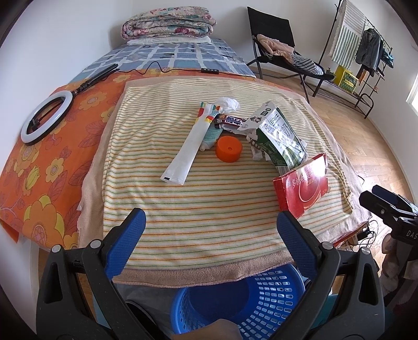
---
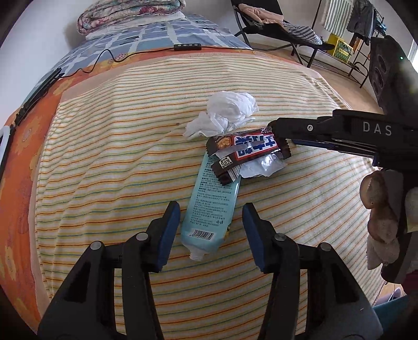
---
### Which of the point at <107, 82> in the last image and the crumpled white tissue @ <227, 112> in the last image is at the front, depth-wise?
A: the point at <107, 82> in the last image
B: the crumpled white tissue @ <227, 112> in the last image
B

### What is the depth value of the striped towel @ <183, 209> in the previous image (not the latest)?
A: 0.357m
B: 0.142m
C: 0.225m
C

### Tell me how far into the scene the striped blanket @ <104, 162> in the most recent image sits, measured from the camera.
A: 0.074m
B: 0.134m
B

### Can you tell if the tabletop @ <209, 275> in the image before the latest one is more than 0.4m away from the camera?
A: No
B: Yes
A

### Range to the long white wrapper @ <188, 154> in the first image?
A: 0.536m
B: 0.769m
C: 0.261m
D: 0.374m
C

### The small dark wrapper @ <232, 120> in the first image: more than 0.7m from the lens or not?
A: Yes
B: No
B

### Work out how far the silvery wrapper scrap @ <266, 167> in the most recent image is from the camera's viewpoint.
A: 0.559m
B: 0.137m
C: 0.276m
B

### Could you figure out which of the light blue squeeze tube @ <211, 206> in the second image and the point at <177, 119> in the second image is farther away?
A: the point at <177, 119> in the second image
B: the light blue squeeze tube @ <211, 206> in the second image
A

